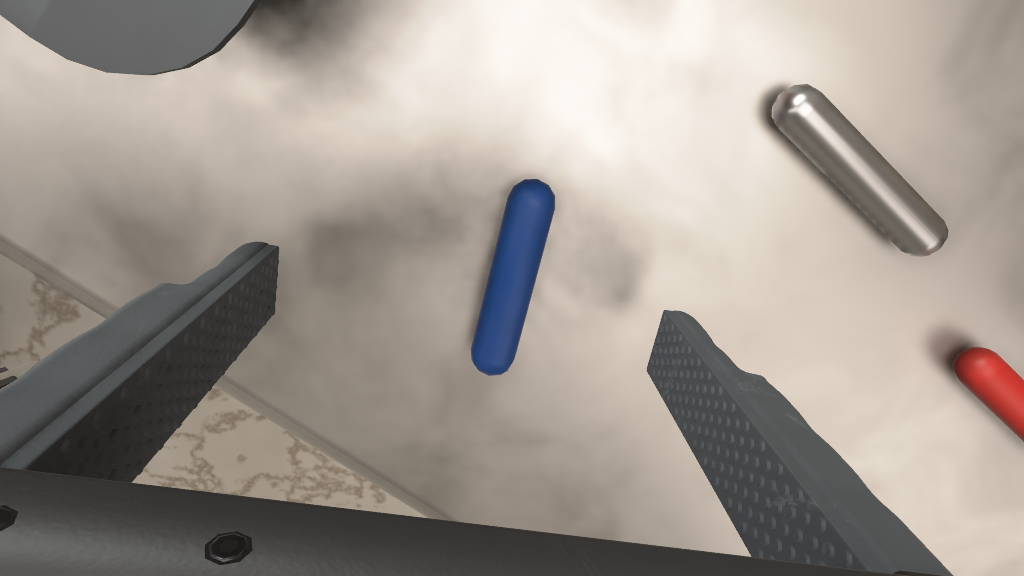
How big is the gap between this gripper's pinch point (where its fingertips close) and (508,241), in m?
0.03

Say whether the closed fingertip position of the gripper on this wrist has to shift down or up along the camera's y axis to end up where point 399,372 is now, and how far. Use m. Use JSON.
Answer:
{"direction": "down", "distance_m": 0.027}

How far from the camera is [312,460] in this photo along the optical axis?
1.17 metres

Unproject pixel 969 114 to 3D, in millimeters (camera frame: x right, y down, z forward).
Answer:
(173, -66, 231)

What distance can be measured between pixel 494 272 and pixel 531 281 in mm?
14

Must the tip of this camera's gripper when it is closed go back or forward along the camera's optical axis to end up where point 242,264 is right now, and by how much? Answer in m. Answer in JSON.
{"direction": "back", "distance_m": 0.034}

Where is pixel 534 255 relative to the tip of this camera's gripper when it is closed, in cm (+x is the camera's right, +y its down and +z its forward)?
(2.2, -2.0, 1.6)

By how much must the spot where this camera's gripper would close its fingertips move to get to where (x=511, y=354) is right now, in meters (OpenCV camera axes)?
(0.013, 0.018, 0.030)

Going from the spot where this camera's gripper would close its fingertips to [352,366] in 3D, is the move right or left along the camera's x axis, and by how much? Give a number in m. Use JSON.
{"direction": "left", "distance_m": 0.052}

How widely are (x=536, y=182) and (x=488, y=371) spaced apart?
75 mm

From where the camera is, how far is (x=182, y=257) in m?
0.23

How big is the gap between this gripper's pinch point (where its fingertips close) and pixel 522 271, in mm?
28

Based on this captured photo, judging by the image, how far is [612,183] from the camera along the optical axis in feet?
0.76

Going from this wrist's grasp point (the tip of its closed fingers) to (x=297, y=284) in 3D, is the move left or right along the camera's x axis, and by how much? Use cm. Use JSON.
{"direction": "left", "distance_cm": 7.1}

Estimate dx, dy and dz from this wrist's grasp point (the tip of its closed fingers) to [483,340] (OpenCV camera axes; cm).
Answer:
(0.2, 1.2, 2.7)

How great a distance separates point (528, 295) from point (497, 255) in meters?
0.02

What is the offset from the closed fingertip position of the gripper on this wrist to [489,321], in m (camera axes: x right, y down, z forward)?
(0.005, 0.005, 0.024)

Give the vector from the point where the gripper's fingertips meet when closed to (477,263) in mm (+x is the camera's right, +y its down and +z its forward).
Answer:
(0, -17, 33)

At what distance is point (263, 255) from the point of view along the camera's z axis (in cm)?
18.5

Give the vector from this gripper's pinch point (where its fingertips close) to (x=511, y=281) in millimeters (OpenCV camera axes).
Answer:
(13, -10, 17)
